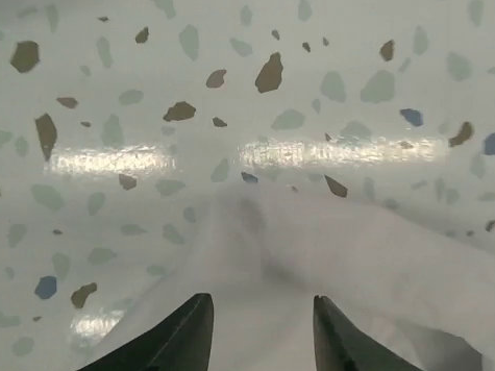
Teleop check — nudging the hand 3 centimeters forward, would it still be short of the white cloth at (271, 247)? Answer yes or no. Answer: Yes.
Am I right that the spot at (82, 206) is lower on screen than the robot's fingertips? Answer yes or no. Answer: No.
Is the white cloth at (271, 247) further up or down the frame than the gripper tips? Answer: Up.
